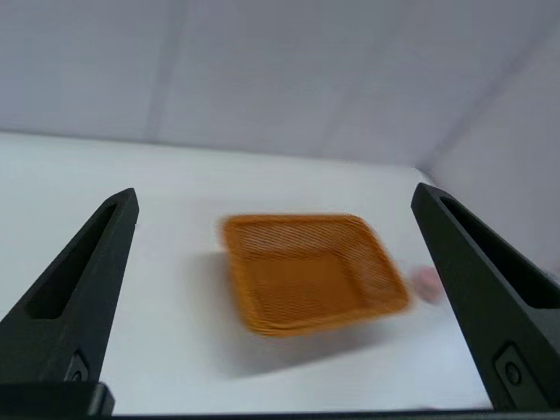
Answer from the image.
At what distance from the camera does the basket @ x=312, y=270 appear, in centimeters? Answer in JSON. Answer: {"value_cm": 63.4}
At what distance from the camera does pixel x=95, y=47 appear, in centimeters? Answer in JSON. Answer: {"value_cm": 53.1}
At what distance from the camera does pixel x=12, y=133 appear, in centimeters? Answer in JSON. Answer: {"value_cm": 58.4}
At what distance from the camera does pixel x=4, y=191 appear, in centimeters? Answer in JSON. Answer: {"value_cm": 51.2}
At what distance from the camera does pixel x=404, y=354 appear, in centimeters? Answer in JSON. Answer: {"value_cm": 62.6}
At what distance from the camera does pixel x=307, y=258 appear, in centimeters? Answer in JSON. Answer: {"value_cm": 64.6}
